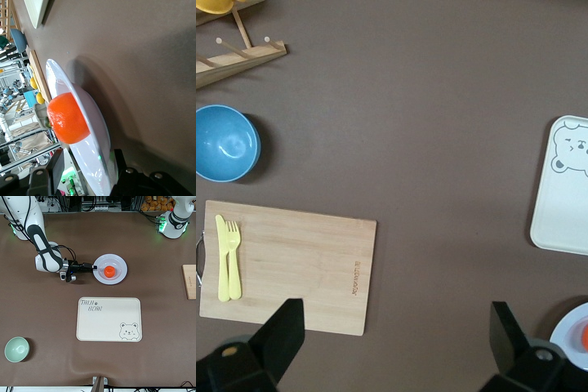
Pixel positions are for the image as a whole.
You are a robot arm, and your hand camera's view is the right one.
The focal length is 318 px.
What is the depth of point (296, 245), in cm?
61.6
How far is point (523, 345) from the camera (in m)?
0.115
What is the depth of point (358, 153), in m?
0.612
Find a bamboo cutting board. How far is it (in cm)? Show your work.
Position in the image: (287, 265)
Edge pixels: (205, 258), (370, 279)
Apparent span = √((370 - 205)² + (279 - 258)²) = 166 px
Real span ≈ 32.8 cm
Distance from the camera = focal length × real span / apparent span = 318 × 32.8 / 166 = 62.8 cm
